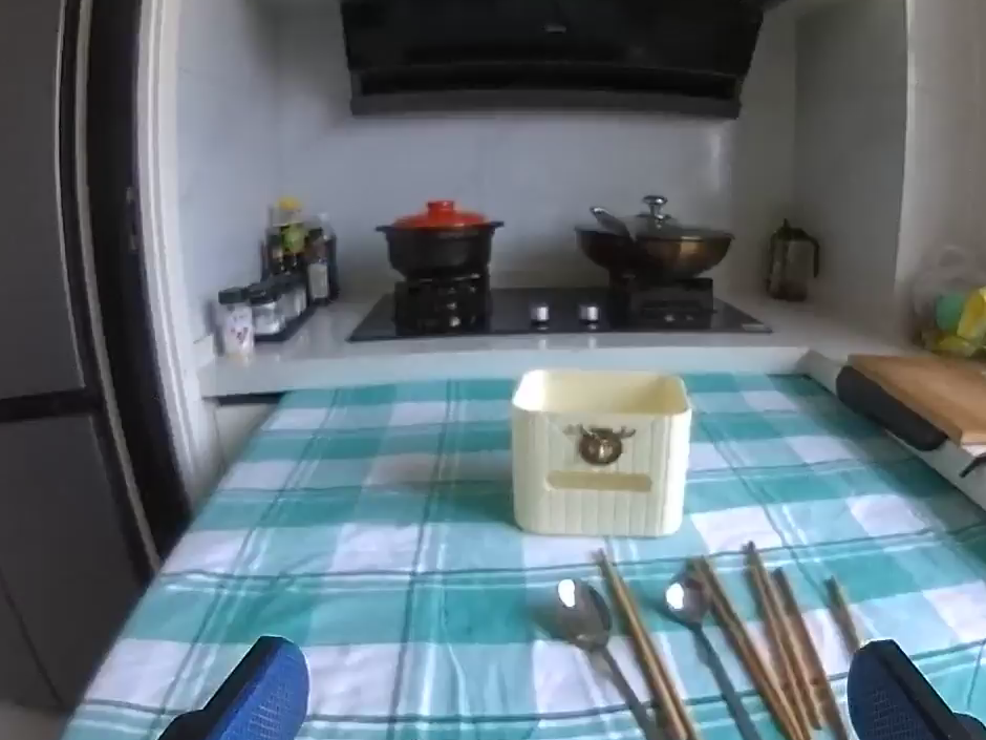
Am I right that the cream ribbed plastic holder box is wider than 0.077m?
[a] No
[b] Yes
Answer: b
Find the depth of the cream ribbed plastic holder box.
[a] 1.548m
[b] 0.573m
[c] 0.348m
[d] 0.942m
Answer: b
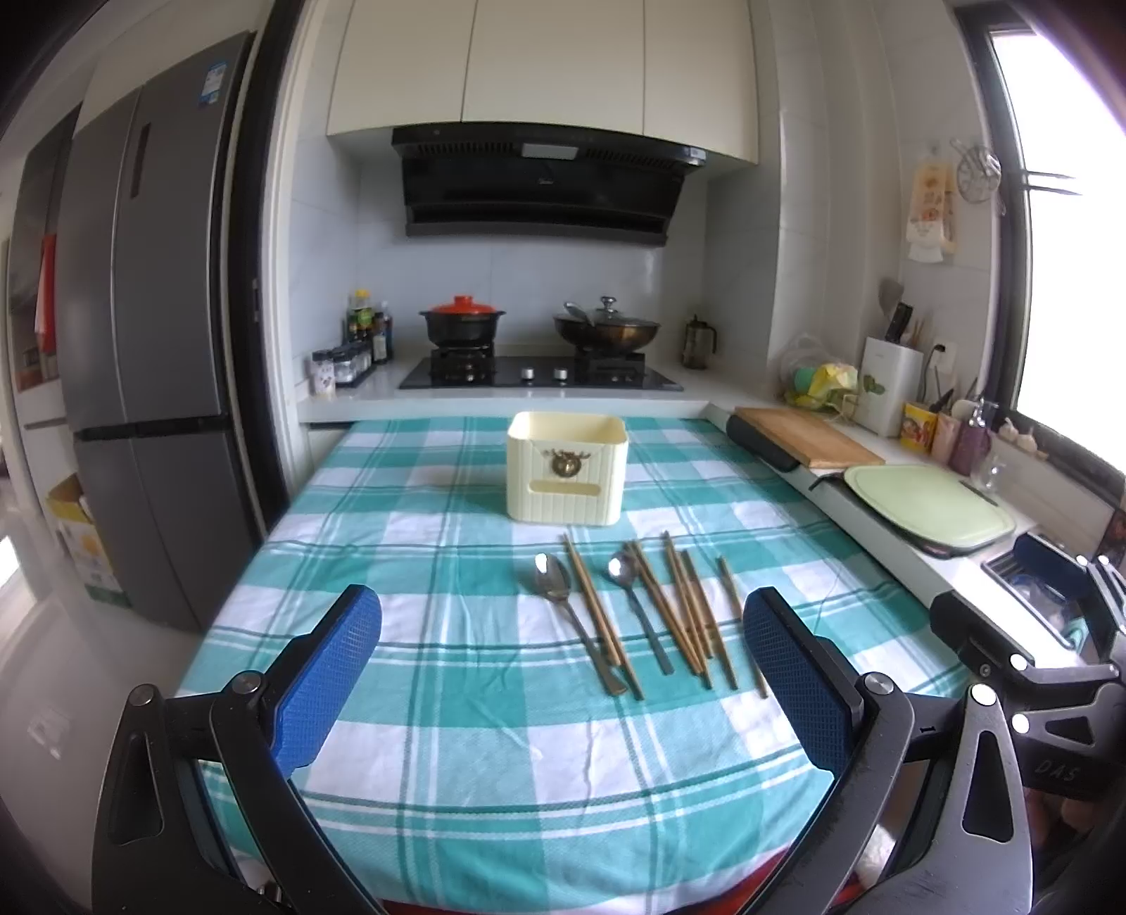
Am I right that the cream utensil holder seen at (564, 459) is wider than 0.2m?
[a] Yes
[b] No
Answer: b
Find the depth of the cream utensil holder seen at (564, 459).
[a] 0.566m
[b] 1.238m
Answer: a
